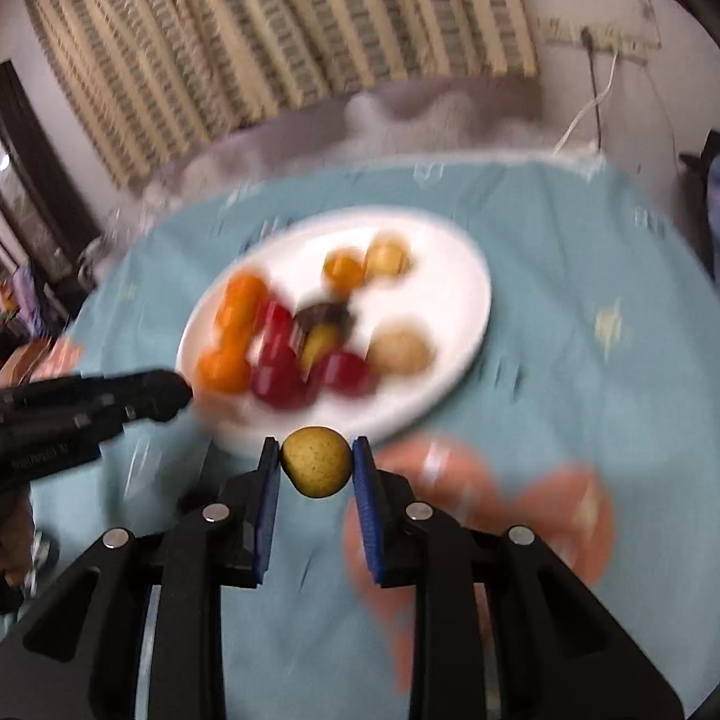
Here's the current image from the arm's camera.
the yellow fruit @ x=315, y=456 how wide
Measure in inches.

1.0

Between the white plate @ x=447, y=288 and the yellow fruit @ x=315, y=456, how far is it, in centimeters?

18.4

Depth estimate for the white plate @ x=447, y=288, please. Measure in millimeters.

244

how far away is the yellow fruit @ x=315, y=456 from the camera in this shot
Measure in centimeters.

11.7

